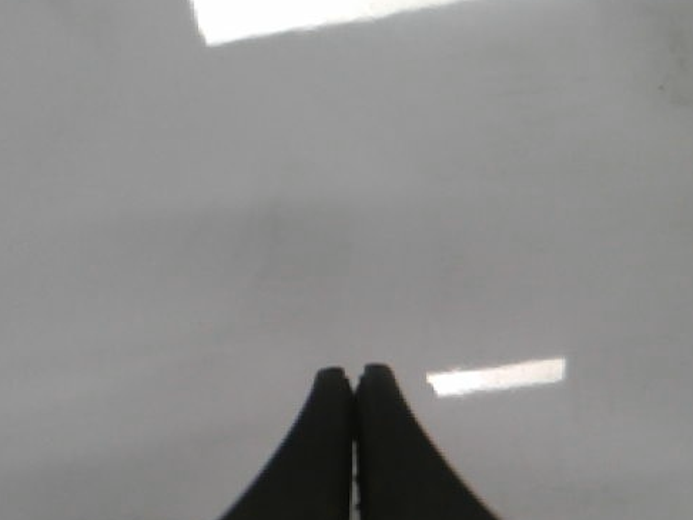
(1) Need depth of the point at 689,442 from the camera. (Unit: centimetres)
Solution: Looks like 17.1 cm.
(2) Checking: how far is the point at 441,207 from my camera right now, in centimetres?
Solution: Close to 17.9 cm.
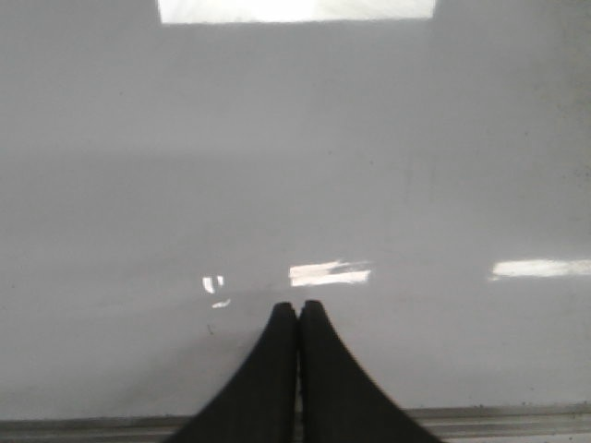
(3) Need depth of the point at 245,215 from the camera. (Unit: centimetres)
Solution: Looks like 14.5 cm.
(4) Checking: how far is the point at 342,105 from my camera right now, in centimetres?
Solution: Close to 14.9 cm.
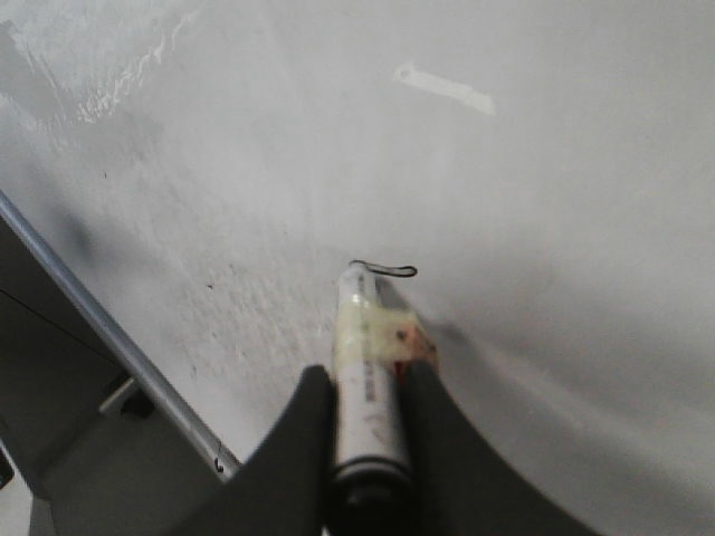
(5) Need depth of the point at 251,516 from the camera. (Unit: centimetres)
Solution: Looks like 6.5 cm.
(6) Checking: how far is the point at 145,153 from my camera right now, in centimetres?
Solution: Close to 29.7 cm.
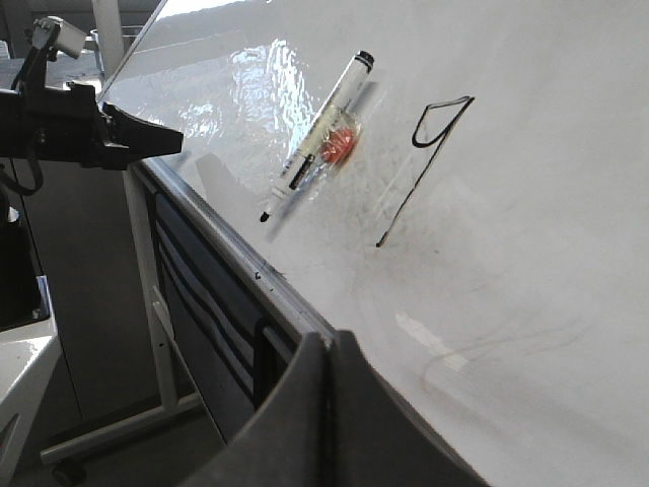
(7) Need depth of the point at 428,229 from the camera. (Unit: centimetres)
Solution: Looks like 27.5 cm.
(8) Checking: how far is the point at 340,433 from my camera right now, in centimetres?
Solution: Close to 7.4 cm.
